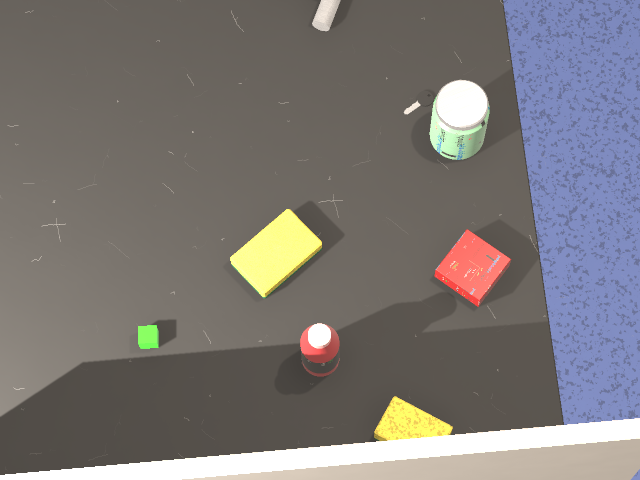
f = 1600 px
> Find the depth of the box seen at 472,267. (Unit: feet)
7.1 feet
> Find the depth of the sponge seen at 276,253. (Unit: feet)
7.2 feet
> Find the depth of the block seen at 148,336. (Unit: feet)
7.0 feet
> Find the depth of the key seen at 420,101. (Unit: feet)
7.5 feet
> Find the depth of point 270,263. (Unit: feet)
7.1 feet
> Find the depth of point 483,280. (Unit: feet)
7.1 feet
